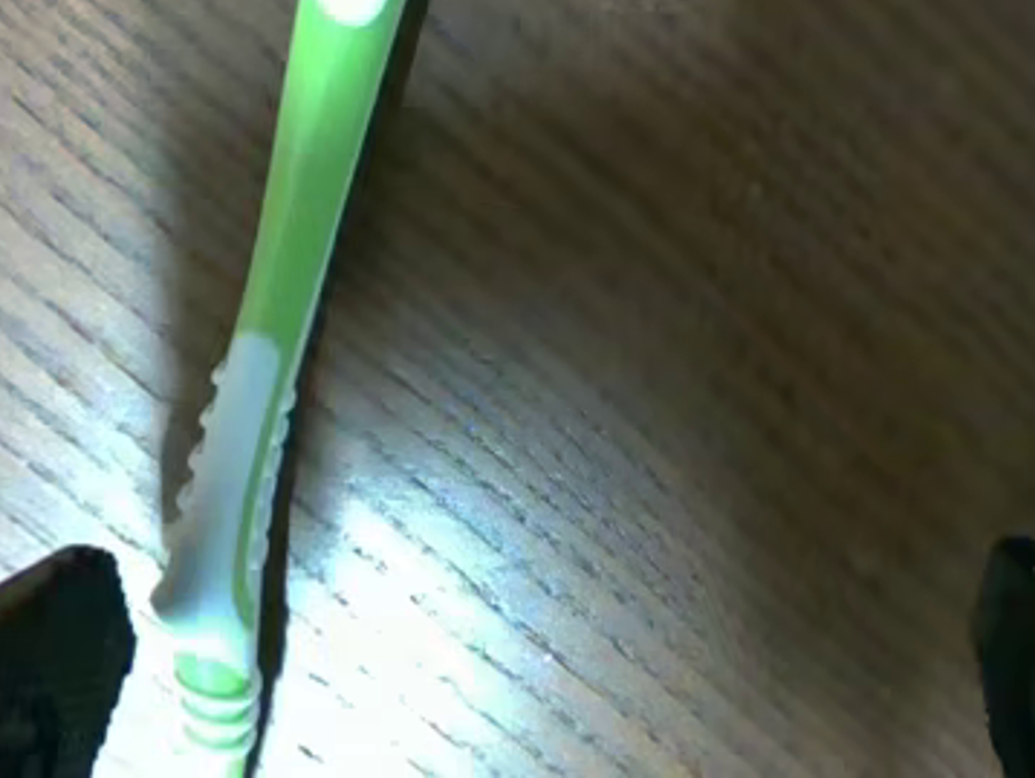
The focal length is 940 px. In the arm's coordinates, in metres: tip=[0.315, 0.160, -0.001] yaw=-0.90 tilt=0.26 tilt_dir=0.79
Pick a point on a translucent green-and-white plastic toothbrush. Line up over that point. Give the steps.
Translucent green-and-white plastic toothbrush: at (209, 629)
Spot straight below the gripper: (523, 540)
Offset right in the image ~ -0.033 m
Offset up in the image ~ -0.007 m
Image right, in the arm's axes = (cos(yaw), sin(yaw)) = (cos(-0.90), sin(-0.90)) = (0.622, -0.783)
Image up, in the arm's axes = (-sin(yaw), cos(yaw)) = (0.783, 0.622)
Move = offset right * image right + offset up * image up = -0.033 * (0.622, -0.783) + (-0.007) * (0.783, 0.622) = (-0.026, 0.021) m
Target = tip + move = (0.315, 0.160) + (-0.026, 0.021) = (0.289, 0.181) m
Length of the move = sqrt((-0.026)**2 + 0.021**2) = 0.033 m
Lined up before moving (within 0.02 m)? 0.033 >= 0.02, so no
